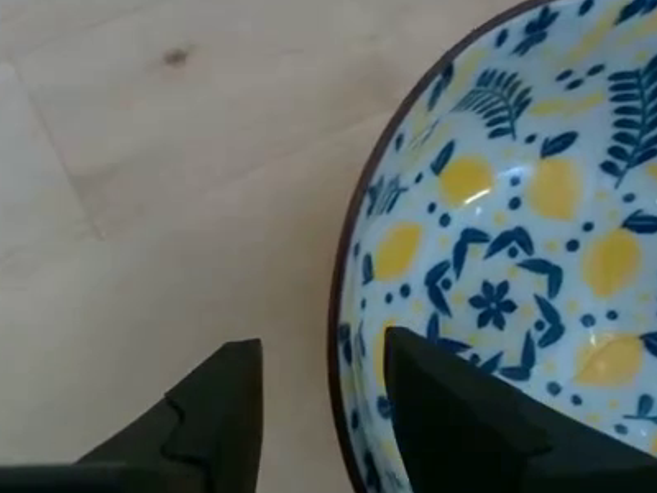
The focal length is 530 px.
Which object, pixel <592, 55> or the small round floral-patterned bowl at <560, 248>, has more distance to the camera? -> small round floral-patterned bowl at <560, 248>
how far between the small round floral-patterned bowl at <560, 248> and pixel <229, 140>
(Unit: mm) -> 88
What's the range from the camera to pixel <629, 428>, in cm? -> 13.7
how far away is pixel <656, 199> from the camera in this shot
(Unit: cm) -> 13.4
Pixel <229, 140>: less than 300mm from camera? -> Yep.
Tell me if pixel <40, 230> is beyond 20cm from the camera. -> Nope.
